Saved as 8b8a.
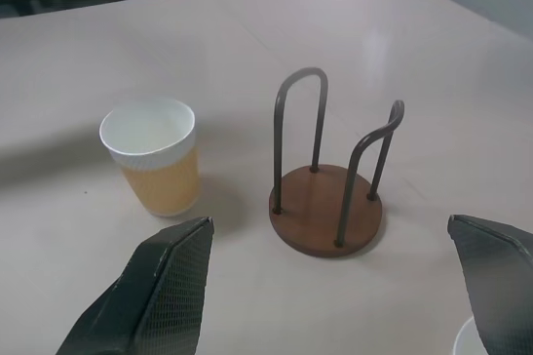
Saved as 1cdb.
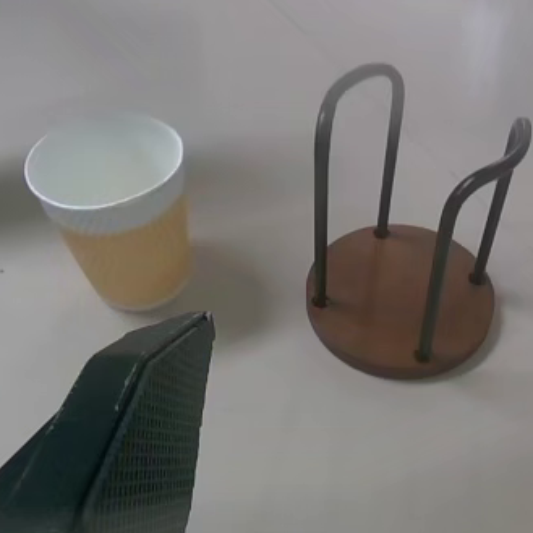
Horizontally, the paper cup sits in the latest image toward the left.
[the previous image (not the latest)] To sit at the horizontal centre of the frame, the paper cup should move right.
